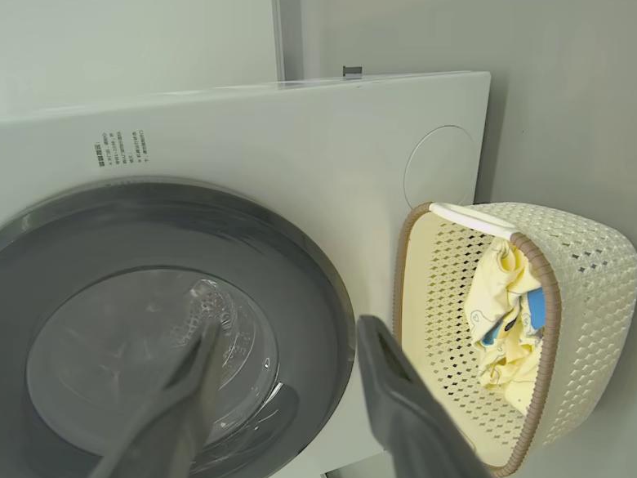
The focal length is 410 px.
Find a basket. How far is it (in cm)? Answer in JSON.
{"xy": [582, 256], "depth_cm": 35.5}
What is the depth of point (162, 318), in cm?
52.0
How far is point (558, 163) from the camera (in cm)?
44.7
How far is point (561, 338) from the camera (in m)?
0.35
